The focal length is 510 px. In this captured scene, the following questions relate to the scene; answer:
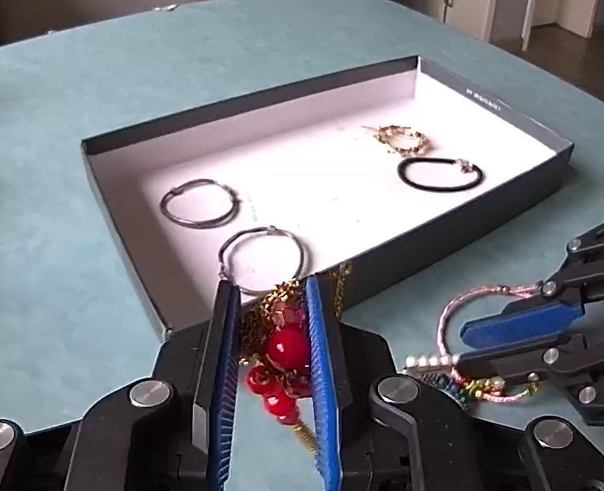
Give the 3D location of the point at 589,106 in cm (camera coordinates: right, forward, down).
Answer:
(30.5, 46.1, -13.4)

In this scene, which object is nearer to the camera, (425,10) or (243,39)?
(243,39)

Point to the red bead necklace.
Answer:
(286,354)

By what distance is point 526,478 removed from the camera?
0.07m

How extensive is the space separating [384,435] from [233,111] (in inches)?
12.09

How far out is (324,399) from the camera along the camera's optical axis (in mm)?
86

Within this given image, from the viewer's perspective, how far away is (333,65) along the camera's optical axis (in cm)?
49.4

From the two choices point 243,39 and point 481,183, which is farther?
point 243,39

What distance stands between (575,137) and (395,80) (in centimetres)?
17.6

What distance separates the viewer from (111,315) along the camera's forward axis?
255 millimetres

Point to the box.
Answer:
(143, 285)

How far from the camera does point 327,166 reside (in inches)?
13.99

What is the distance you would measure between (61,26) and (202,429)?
1552 mm

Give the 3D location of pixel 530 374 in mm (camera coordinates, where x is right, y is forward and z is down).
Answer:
(100, 204, 59)

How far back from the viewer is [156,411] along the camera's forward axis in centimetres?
7.8

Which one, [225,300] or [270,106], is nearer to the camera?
[225,300]

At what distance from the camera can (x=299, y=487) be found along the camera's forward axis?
0.20 m

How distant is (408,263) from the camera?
27.3 cm
